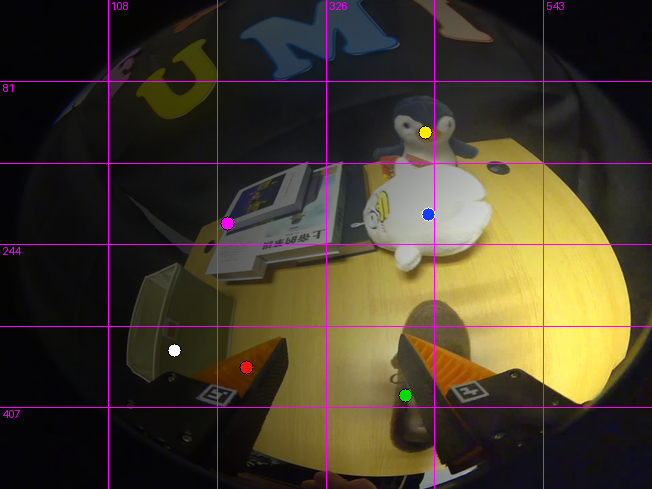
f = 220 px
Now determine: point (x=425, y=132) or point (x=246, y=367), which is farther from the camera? point (x=425, y=132)
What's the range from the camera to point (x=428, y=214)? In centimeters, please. 26.2
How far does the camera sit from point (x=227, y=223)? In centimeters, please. 51.0
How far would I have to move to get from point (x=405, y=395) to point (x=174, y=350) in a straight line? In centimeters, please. 37.1
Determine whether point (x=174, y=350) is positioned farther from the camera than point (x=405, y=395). yes
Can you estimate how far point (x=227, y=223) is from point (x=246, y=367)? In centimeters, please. 47.7
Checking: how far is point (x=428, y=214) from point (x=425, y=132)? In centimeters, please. 14.6
